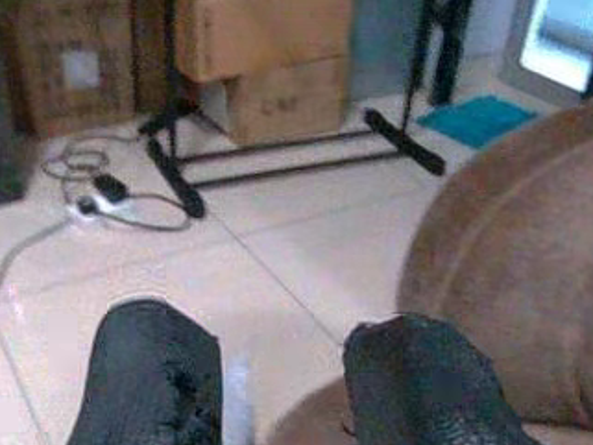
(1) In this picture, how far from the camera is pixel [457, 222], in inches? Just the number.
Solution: 27.4
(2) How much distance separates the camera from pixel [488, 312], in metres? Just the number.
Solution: 0.687
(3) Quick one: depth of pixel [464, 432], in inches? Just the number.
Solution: 2.7
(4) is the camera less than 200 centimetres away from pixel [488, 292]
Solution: yes
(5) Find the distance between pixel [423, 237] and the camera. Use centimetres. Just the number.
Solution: 71.7
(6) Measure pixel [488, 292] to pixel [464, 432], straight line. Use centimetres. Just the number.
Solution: 63.6
